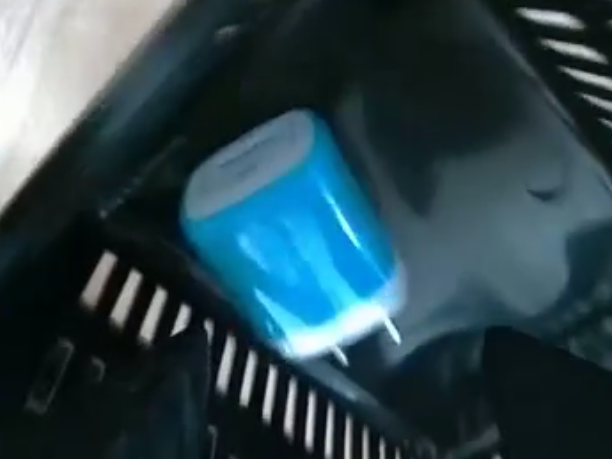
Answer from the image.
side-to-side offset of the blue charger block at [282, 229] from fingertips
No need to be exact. 0.01 metres left
